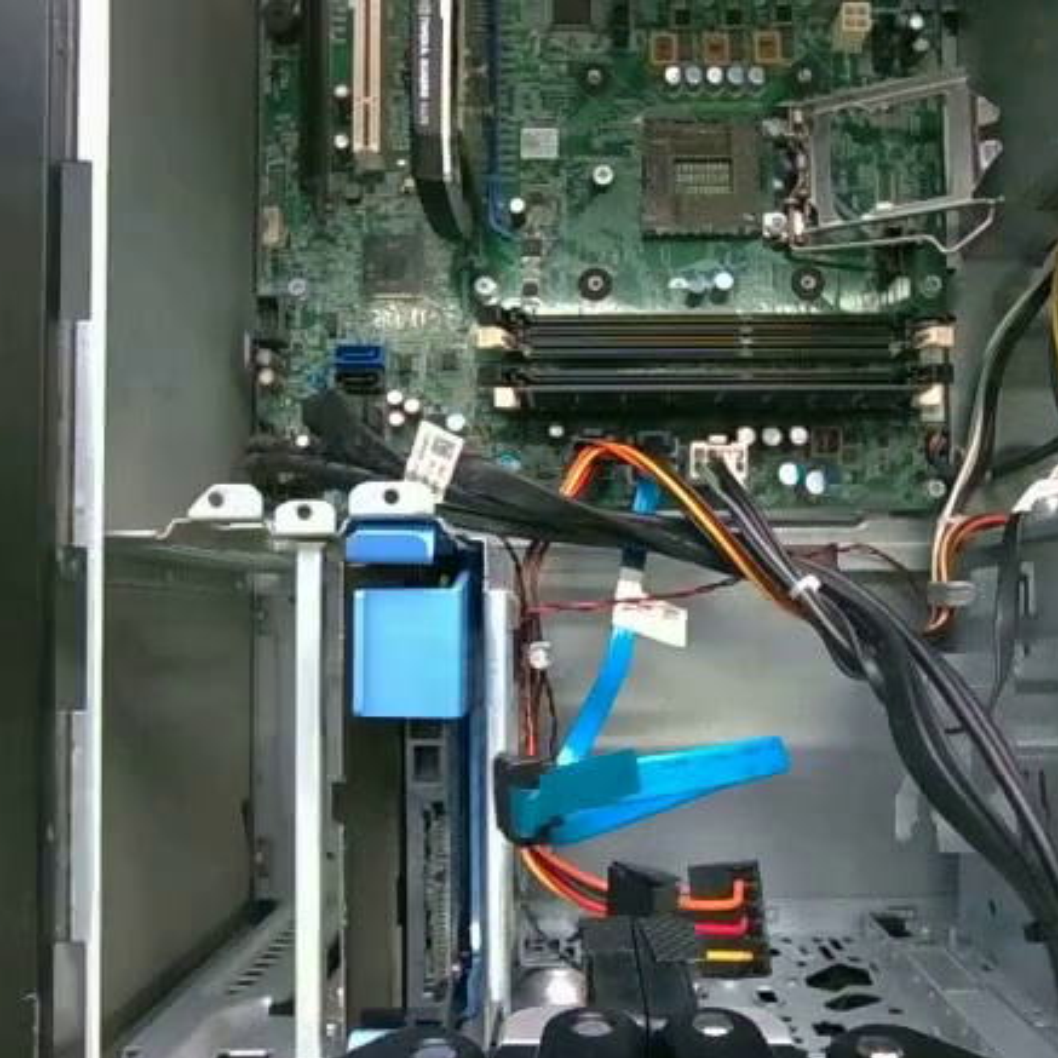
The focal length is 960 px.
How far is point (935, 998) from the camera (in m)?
0.268
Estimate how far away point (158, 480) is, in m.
0.252
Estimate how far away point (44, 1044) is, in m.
0.179
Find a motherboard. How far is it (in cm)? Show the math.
Location: (560, 223)
Edge pixels: (260, 259), (947, 259)
Size in the image = 947 − 260 = 687 px
Actual size ≈ 24.2 cm
Depth = focal length × actual size / size in the image = 960 × 24.2 / 687 = 33.8 cm
